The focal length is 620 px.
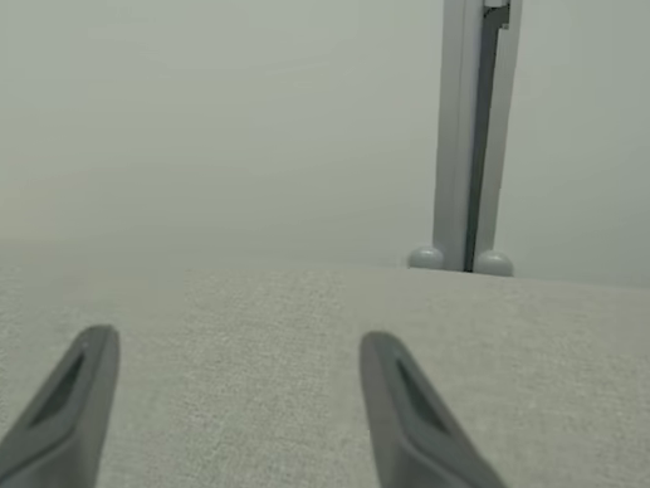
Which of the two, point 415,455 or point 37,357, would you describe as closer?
point 415,455

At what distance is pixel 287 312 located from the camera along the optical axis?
365 millimetres

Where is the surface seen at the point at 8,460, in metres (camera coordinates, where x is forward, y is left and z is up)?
(0.071, 0.040, -0.027)

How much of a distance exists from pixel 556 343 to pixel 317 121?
1.389 ft

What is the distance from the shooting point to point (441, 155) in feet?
2.196

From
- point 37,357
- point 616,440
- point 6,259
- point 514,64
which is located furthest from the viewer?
point 514,64

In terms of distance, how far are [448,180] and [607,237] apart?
0.167 meters

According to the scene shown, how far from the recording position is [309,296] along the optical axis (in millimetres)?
386

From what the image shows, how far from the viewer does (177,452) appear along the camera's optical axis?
25.4 centimetres

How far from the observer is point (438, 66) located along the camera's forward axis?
63.3 centimetres

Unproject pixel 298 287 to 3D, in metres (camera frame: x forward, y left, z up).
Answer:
(0.401, 0.018, -0.028)

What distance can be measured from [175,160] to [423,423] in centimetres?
71.2

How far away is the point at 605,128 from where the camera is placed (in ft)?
2.017

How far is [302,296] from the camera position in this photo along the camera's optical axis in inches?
15.20

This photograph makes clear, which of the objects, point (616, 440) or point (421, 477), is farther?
point (616, 440)

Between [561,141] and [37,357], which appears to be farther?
[561,141]

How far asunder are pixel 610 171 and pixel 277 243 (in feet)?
1.191

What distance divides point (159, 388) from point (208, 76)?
48.4 cm

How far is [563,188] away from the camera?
649mm

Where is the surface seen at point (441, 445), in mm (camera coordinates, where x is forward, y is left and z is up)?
(81, -15, -27)

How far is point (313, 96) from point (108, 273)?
0.336 metres

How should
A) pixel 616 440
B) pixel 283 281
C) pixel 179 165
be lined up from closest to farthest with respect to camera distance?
pixel 616 440, pixel 283 281, pixel 179 165

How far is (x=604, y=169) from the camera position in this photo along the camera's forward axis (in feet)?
2.066
